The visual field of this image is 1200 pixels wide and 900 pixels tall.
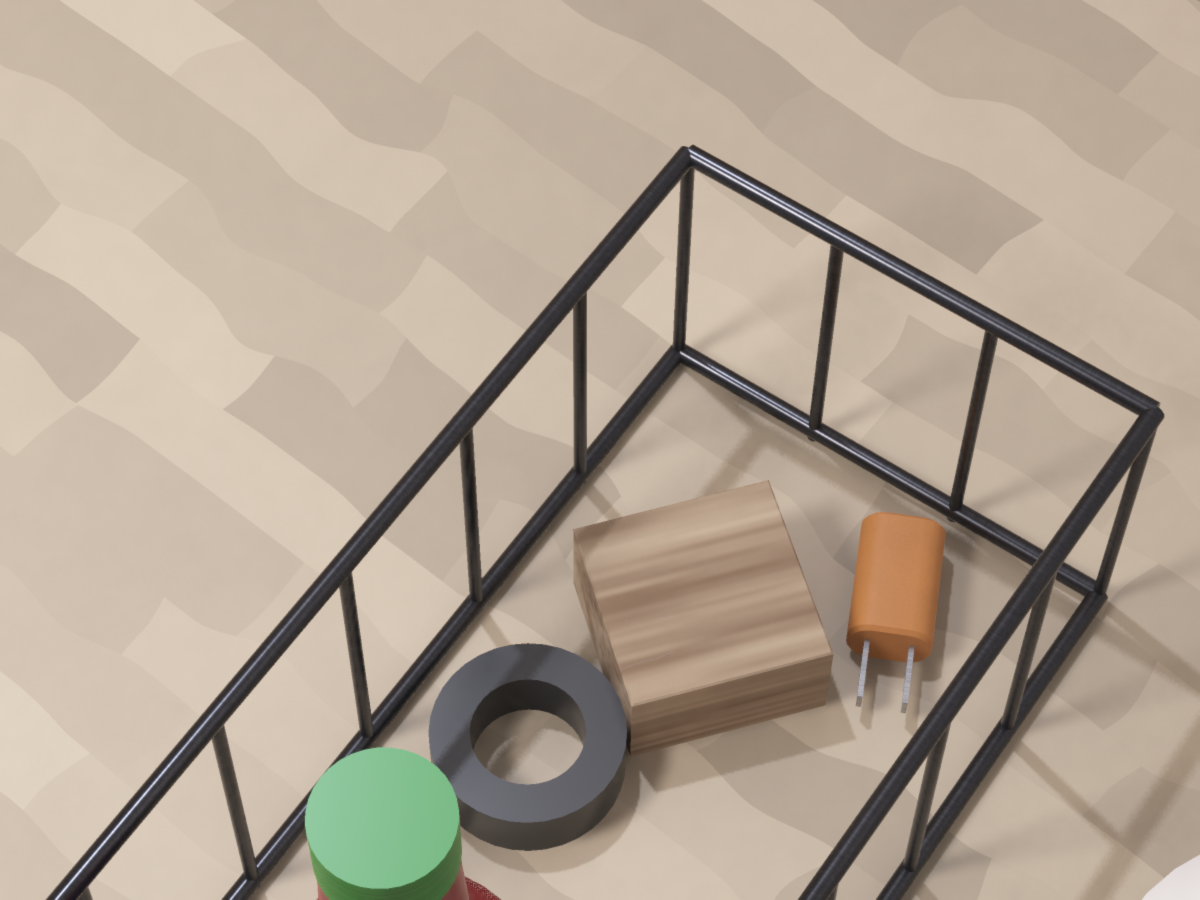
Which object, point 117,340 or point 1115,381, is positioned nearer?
point 1115,381

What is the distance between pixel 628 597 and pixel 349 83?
0.740ft

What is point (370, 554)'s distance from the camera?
0.883 meters

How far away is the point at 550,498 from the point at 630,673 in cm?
7.9

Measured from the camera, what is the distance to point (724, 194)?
0.950m

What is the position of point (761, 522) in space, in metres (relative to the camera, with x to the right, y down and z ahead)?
(0.045, 0.020, 0.851)

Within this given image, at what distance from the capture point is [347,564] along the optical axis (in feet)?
2.495

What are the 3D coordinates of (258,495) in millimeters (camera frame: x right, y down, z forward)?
(-101, 13, 893)

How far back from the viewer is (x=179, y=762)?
0.732 meters

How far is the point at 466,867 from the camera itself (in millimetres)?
832

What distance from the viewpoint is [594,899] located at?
2.715 feet

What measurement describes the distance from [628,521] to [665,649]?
0.042 meters

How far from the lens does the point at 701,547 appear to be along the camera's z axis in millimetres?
847

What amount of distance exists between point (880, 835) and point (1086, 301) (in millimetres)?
192

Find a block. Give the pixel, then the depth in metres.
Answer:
(701, 617), 0.835 metres

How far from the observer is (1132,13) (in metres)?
0.989

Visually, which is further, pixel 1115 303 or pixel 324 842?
pixel 1115 303

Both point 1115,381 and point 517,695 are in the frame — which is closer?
point 1115,381
